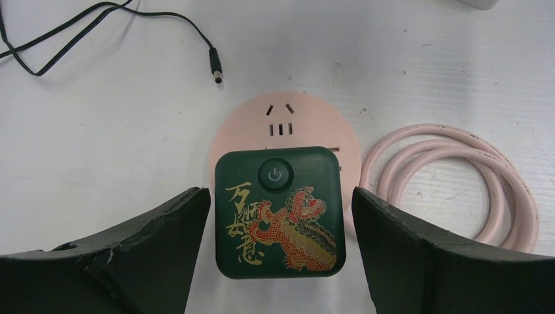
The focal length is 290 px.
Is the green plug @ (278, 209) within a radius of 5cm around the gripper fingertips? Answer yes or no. yes
